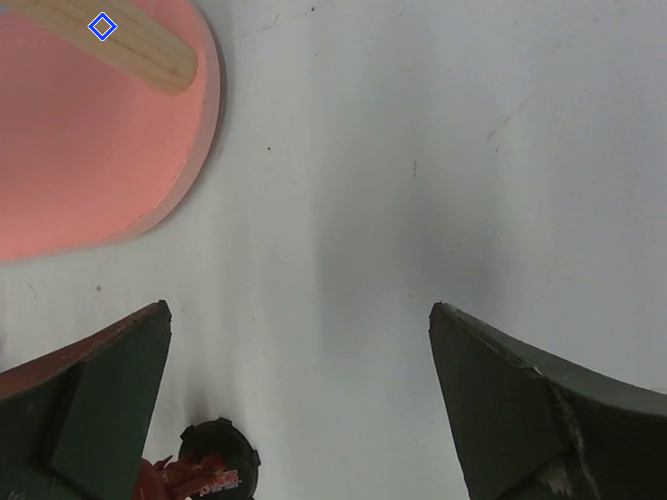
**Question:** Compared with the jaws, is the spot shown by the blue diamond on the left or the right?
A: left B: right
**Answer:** A

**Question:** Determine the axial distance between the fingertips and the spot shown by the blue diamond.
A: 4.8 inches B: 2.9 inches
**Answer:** A

